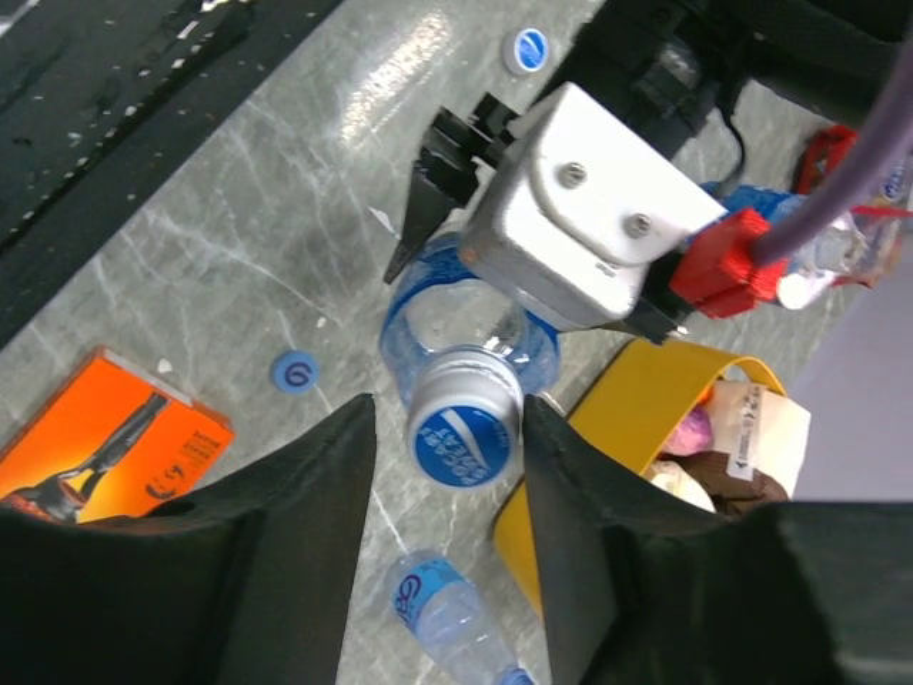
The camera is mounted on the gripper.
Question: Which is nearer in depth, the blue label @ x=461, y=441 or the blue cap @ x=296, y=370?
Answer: The blue label

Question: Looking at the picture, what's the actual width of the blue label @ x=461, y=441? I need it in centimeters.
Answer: 2.4 centimeters

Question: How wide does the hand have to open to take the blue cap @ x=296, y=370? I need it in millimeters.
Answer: 33 millimeters

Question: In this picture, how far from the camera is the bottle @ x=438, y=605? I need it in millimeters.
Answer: 458 millimeters

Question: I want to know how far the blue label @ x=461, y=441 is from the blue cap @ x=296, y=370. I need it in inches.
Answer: 11.7 inches

